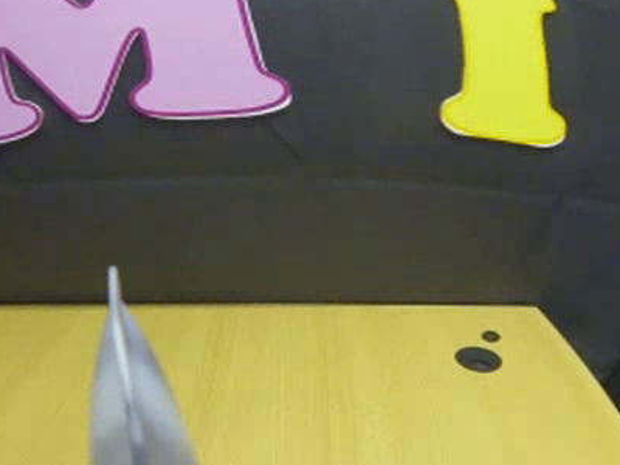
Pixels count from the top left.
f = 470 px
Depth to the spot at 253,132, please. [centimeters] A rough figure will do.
50

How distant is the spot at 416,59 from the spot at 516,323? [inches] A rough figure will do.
17

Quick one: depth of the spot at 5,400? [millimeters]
393

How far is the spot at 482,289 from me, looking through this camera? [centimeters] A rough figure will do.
65

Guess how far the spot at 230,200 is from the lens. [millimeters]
538

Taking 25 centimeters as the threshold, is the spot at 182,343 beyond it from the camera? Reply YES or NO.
YES

